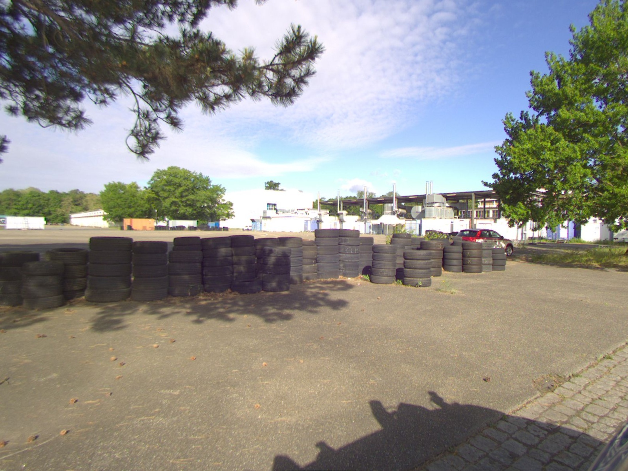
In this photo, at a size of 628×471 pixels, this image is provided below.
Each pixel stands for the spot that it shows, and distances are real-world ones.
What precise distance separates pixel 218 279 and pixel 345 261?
373 centimetres

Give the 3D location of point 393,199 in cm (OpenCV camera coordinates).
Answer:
(1582, -698, 7723)

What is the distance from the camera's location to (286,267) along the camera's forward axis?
854cm

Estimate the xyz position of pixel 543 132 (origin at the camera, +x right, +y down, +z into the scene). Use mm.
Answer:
(9549, -4115, 15909)

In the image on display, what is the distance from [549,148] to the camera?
52.7 feet

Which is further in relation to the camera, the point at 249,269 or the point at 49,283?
the point at 249,269

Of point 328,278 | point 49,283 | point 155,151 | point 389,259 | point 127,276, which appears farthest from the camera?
point 328,278

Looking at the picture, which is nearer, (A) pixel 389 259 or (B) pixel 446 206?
(A) pixel 389 259

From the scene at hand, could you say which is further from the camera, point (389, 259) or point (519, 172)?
point (519, 172)

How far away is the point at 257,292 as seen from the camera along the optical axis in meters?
8.18

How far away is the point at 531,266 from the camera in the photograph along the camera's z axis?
14848 mm

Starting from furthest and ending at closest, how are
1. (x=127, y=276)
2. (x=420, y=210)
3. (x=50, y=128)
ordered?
(x=420, y=210)
(x=127, y=276)
(x=50, y=128)

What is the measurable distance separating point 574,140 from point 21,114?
19.6 m

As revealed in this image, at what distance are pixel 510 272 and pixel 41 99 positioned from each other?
12.2 meters

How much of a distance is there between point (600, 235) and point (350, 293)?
50239 mm

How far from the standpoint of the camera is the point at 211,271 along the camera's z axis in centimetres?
835

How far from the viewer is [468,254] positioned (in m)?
13.2

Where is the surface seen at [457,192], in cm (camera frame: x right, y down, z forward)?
(2273, -662, 6117)

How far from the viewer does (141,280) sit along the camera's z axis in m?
7.39

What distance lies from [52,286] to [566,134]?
58.8ft

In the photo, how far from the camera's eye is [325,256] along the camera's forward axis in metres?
10.3

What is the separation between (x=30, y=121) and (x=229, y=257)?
5.04 meters

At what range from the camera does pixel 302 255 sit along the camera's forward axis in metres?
9.69
